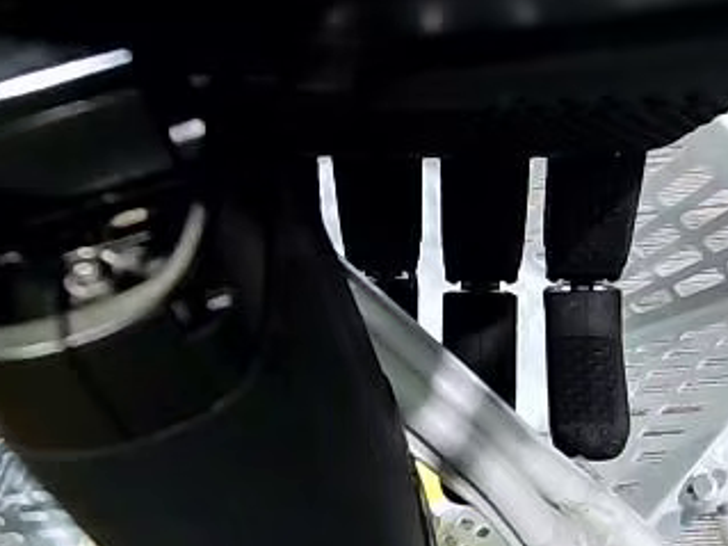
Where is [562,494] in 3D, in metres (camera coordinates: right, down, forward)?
(0.031, 0.034, 0.100)

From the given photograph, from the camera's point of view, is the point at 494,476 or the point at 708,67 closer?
the point at 708,67

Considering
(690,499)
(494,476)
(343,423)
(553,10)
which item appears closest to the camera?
(553,10)

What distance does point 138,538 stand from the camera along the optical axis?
0.07 m

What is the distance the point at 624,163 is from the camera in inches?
4.42

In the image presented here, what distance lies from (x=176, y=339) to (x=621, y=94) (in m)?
0.04

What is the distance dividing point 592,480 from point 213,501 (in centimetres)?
6.3

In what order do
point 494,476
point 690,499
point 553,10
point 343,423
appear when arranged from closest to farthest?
1. point 553,10
2. point 343,423
3. point 494,476
4. point 690,499

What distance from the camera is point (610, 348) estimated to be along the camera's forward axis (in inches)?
4.97

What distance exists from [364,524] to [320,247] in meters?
0.04

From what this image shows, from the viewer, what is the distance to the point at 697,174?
0.30 meters

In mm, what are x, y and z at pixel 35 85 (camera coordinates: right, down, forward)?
(-25, -14, 59)

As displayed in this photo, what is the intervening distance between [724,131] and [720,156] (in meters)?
0.01

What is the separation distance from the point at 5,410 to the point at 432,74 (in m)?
0.05

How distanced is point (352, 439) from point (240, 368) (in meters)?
0.02

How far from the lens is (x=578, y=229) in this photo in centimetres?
12.2

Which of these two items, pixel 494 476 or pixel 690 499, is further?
pixel 690 499

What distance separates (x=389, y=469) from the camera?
8.2cm

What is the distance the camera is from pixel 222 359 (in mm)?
63

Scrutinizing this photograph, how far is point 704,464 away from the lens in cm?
20.7

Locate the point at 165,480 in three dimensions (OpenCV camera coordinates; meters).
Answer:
(-0.019, 0.020, 0.067)

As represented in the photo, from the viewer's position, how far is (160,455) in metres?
0.07

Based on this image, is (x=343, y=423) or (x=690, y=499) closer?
(x=343, y=423)
